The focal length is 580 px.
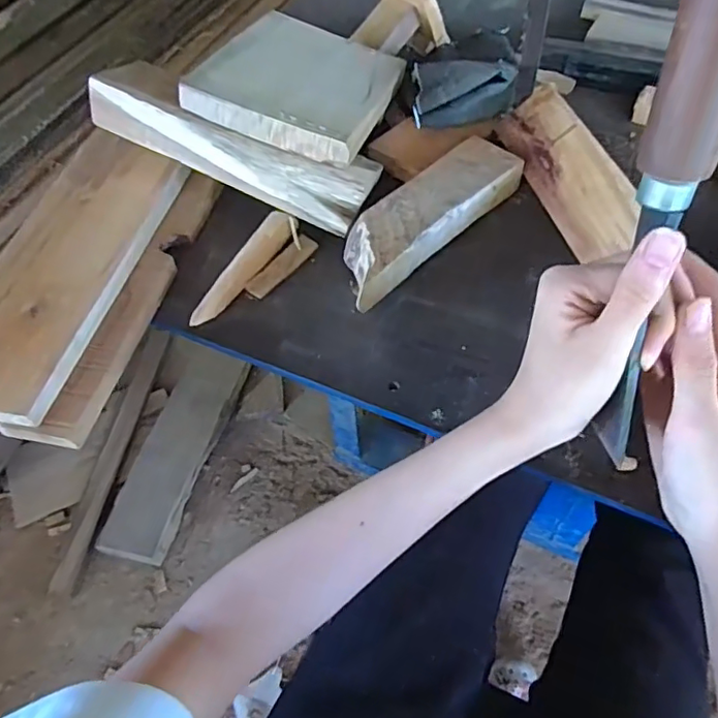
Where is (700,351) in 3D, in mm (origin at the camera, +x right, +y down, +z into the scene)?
(159, -3, 270)

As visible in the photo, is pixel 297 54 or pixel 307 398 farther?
pixel 307 398

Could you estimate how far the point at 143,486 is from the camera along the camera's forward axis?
1.12 meters

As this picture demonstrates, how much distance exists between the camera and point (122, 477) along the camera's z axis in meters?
1.15

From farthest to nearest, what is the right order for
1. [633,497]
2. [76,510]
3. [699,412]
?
[76,510], [633,497], [699,412]

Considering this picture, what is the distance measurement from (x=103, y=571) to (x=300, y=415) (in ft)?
1.53

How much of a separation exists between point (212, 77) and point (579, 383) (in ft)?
1.23

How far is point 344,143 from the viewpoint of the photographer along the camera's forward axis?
445 mm

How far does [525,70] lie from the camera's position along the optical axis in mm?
499

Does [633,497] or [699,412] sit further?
[633,497]

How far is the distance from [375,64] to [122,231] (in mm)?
272

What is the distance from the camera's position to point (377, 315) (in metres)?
0.44

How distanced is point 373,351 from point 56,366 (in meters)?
0.22

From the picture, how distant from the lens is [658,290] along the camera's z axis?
0.25m

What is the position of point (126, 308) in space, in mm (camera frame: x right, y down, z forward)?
(-178, -39, 445)

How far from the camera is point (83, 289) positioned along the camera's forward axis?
0.43 m

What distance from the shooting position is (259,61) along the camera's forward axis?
50.3 centimetres

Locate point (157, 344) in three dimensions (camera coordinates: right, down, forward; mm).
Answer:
(-468, -34, 1344)

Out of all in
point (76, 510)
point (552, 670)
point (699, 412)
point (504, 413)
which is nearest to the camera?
point (699, 412)

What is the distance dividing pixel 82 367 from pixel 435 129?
0.37 metres

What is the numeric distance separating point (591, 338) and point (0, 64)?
1.50 metres

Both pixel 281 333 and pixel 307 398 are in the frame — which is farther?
pixel 307 398

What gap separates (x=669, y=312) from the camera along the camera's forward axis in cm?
27.1
